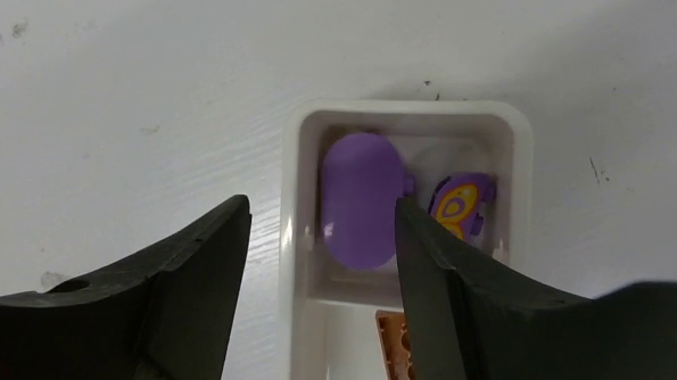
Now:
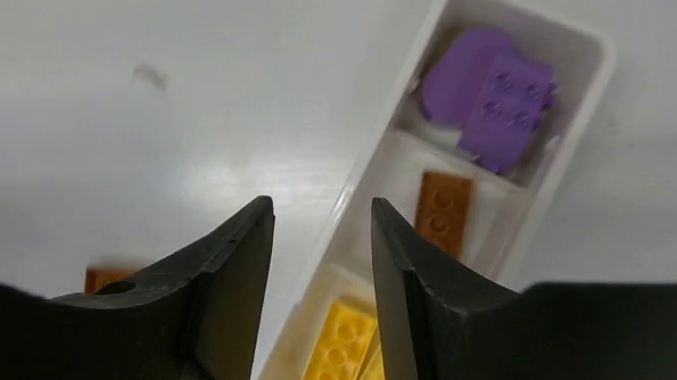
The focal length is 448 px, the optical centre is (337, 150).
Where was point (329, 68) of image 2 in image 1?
hidden
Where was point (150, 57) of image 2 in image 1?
[51, 259]
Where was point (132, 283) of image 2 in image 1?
on the gripper
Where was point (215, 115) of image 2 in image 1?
hidden
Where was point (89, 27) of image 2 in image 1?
out of view
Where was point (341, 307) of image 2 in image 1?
out of view
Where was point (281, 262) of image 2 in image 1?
out of view
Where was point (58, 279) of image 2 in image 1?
out of view
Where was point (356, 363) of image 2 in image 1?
out of view
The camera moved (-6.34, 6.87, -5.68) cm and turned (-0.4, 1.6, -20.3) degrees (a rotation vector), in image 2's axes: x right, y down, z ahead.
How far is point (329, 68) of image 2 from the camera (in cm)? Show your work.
Match in image 1: hidden, so can't triangulate
Depth ~ 31.3 cm
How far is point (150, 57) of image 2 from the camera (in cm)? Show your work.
Match in image 1: (51, 259)
Lens distortion: small
With the camera's turn undone = (51, 259) rotated by (0.4, -1.6, 20.3) degrees = (13, 148)
Parallax in x = 13 - 150 = -137 px
Pixels from centre = 13 - 337 = -324 px
Depth = (focal length * move right - pixels from centre * move ahead) / parallax = (448 * (-6.34) - (-324) * (-5.68)) / (-137) = (-2840.32 - 1840.32) / (-137) = -4680.64 / (-137) = 34.2 cm
